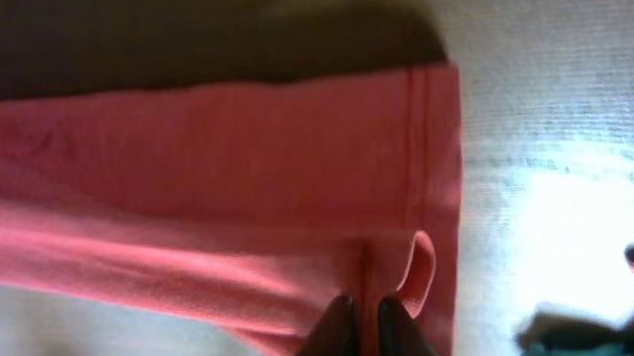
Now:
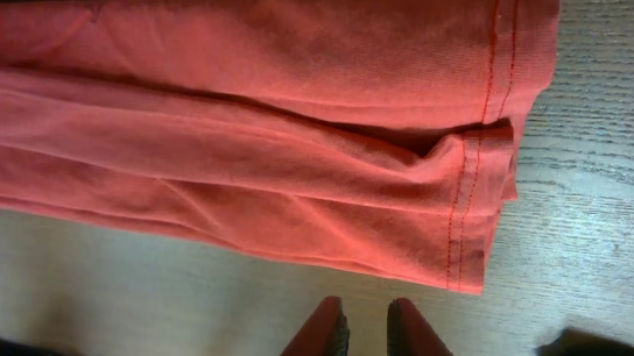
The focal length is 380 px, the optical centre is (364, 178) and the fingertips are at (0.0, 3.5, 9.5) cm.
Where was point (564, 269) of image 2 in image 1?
[523, 257]
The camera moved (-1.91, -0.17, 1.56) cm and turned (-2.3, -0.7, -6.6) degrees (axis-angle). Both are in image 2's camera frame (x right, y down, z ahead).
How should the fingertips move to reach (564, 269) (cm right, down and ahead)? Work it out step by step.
In image 1: (523, 257)
Lens distortion: small
Without the rotation = (523, 257) rotated by (2.3, 0.7, 6.6) degrees = (518, 259)
Parallax in x = 518 - 564 = -46 px
Pixels from centre = 518 - 364 = 154 px
Depth = (focal length * move right - pixels from centre * move ahead) / parallax = (380 * (-1.91) - 154 * 1.56) / (-46) = (-725.8 - 240.24) / (-46) = -966.04 / (-46) = 21.0 cm
Right of the camera ≈ 11.2 cm
Down from the camera ≈ 5.1 cm
Offset = (right, down, depth) - fingertips = (11.2, 5.1, 21.0) - (0.0, 3.5, 9.5) = (11.2, 1.6, 11.5) cm
Would closing now pinch that exact spot? no
